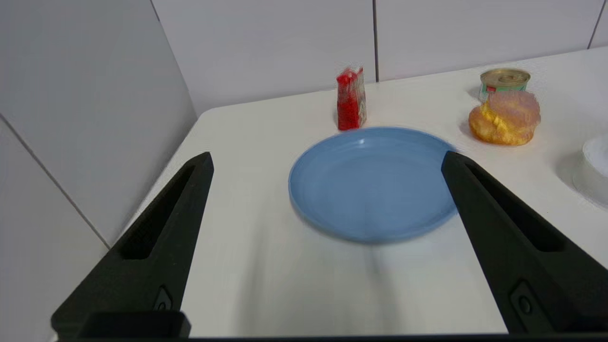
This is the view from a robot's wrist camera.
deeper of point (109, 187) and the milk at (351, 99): milk at (351, 99)
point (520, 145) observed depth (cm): 37.9
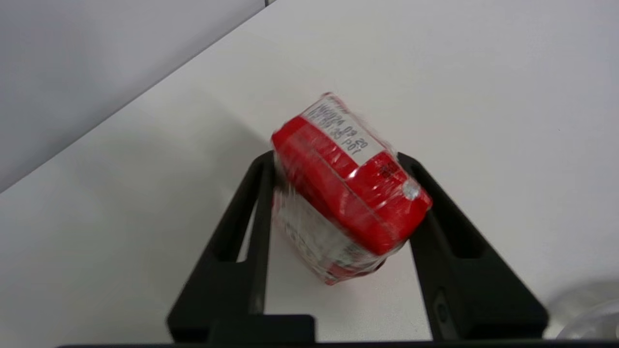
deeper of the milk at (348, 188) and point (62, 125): point (62, 125)
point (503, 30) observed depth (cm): 23.5
